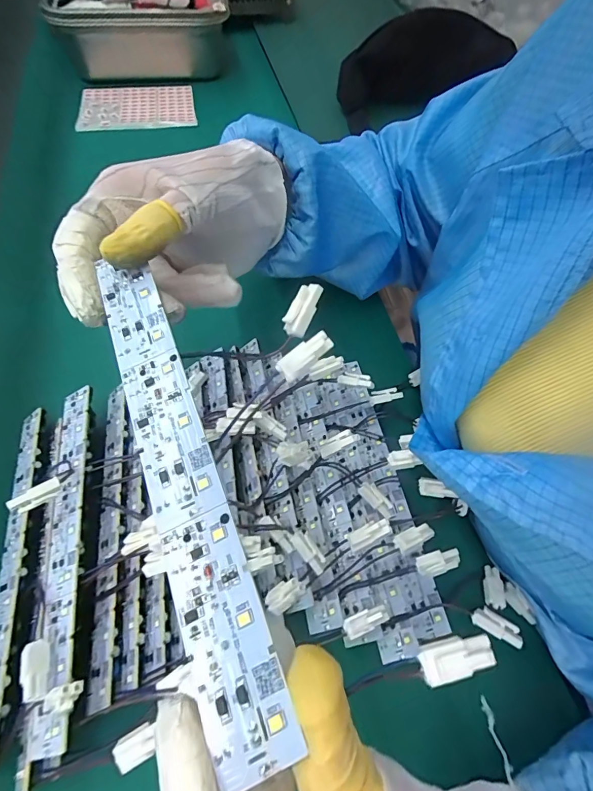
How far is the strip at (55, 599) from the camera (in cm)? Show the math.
Opposite edges: (79, 389), (48, 761)
True span ≈ 22.1 cm
Span in pixels = √((79 − 48)² + (761 − 389)²) = 373 px
Focal length ≈ 400 px
Distance from the camera = focal length × true span ÷ span in pixels = 400 × 22.1 ÷ 373 = 23.7 cm
